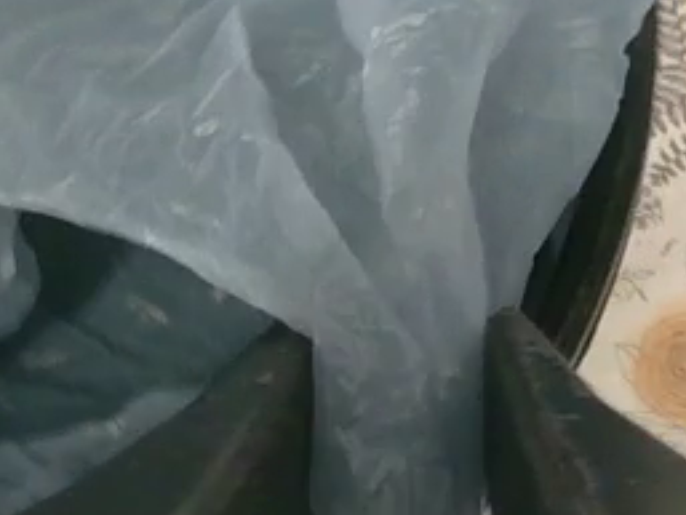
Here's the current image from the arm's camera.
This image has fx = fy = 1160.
**which one closer to camera, the spot at pixel column 230, row 273 or the spot at pixel column 559, row 108?**
the spot at pixel column 230, row 273

**Which of these is closer to the viewer: the spot at pixel column 126, row 225 or the spot at pixel column 244, row 436?**
the spot at pixel column 244, row 436

**Camera-to-spot at pixel column 383, row 78 range? A rough figure will do.**
5 inches

**Which is nearest the camera out of the spot at pixel column 28, row 345 and the spot at pixel column 190, row 113?**
the spot at pixel column 190, row 113

**How far would I have to move to get from the spot at pixel column 28, row 345 to the spot at pixel column 383, row 78 in a straight line? A rough figure will do.**
3 inches

